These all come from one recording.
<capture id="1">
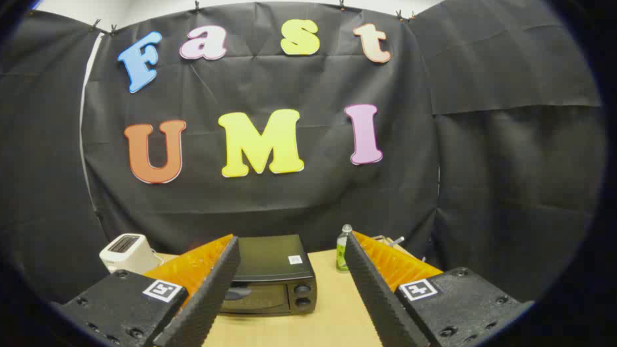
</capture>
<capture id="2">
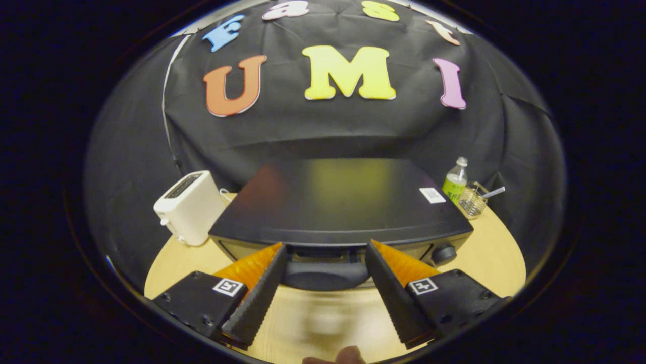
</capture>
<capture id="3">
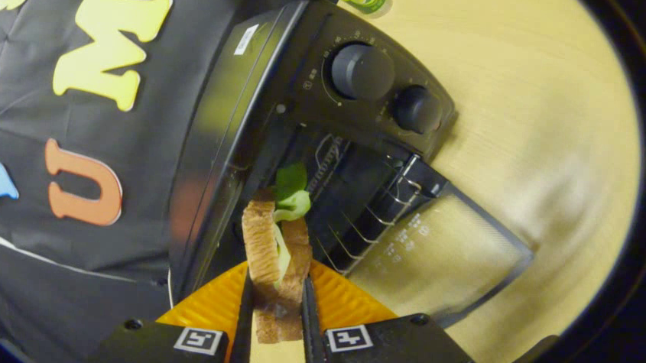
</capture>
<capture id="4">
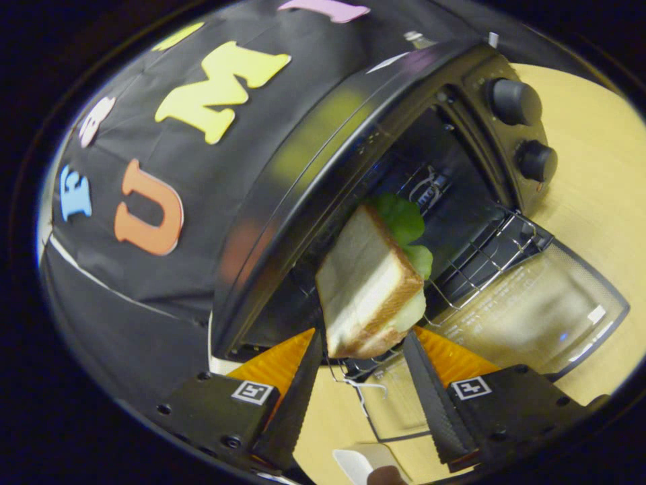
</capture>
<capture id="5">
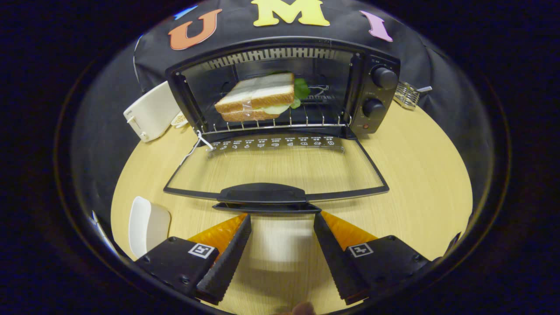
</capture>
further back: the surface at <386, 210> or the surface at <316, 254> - The surface at <386, 210>
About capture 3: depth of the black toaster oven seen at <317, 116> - 15 cm
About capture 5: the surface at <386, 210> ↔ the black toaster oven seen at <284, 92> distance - 24 cm
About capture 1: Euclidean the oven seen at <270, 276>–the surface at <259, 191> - 54 cm
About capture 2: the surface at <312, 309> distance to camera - 23 cm
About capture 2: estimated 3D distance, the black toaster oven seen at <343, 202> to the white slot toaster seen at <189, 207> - 39 cm
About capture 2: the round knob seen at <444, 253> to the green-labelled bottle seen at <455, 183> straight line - 26 cm
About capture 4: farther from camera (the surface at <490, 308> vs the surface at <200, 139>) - The surface at <200, 139>
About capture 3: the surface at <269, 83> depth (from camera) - 12 cm
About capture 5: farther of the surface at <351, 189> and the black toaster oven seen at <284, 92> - The surface at <351, 189>
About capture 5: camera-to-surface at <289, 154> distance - 24 cm
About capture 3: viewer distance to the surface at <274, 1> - 48 cm
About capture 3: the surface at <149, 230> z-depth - 67 cm
